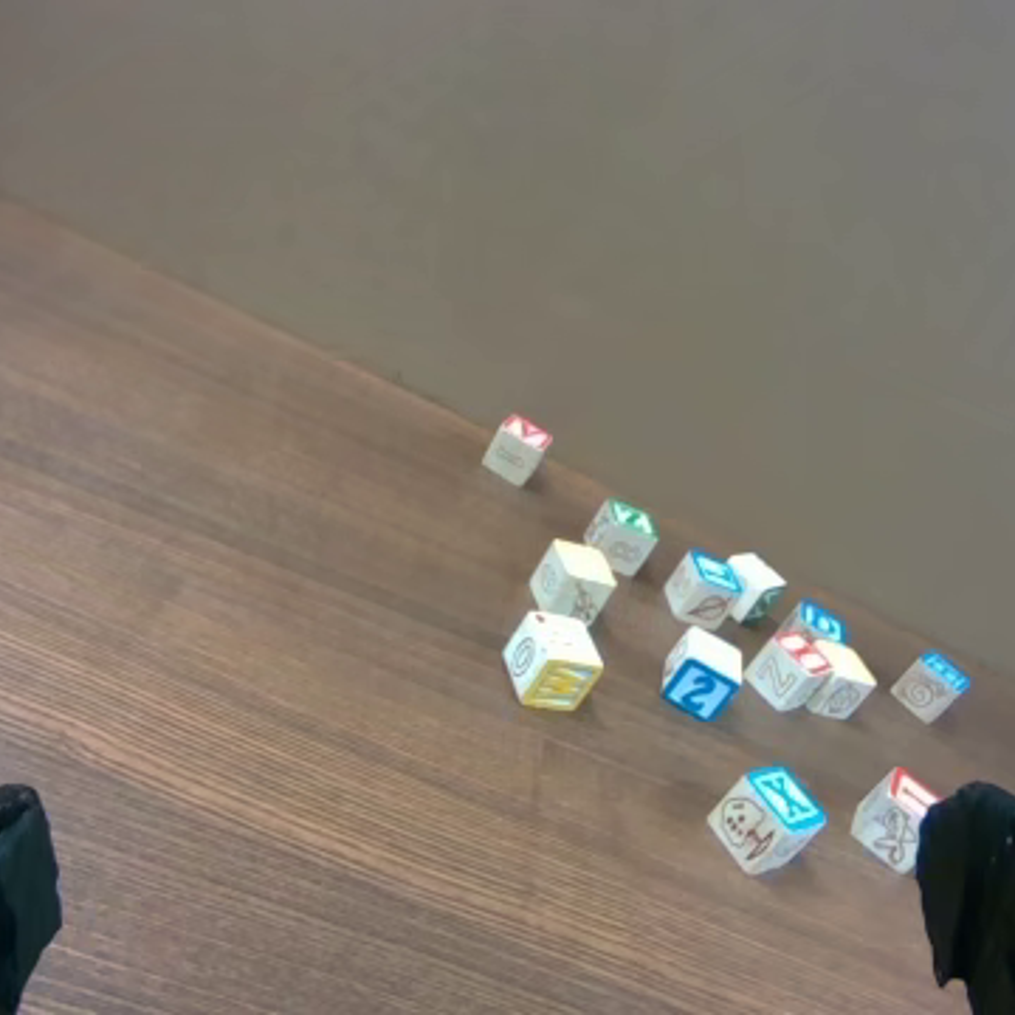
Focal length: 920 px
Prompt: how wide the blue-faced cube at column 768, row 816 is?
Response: Around 1.6 inches.

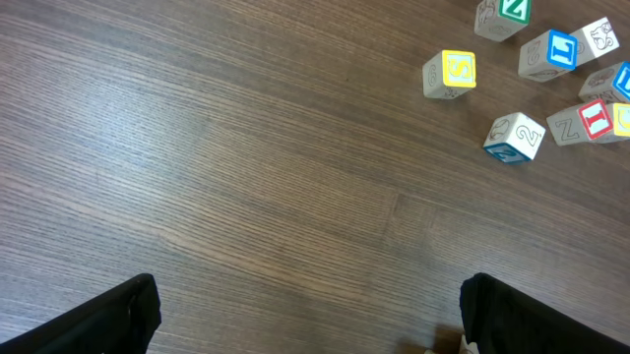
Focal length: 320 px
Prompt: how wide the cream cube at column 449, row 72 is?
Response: Around 1.6 inches.

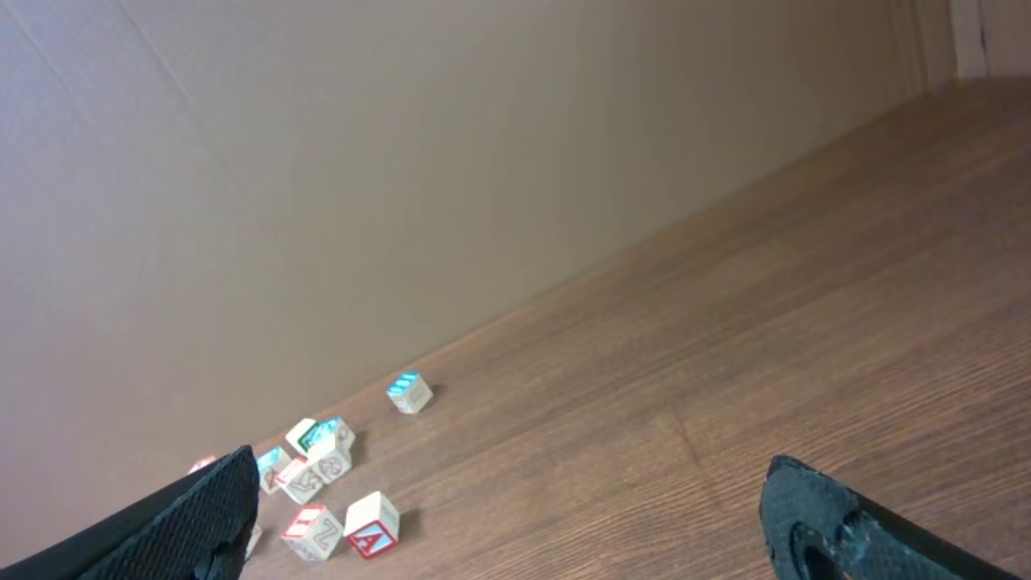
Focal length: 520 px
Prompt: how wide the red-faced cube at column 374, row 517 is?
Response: Around 1.5 inches.

